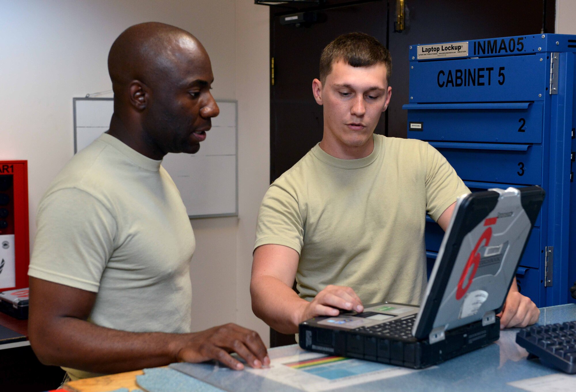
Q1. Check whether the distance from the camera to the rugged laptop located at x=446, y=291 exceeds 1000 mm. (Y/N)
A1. Y.

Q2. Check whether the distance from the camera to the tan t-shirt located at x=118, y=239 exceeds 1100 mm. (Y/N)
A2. Y.

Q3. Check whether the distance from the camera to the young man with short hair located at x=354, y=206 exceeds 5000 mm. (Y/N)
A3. N.

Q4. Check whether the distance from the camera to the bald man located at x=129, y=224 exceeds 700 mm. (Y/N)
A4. Y.

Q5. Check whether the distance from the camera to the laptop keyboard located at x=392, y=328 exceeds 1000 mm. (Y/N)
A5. Y.

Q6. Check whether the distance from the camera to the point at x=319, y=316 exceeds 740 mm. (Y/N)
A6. Y.

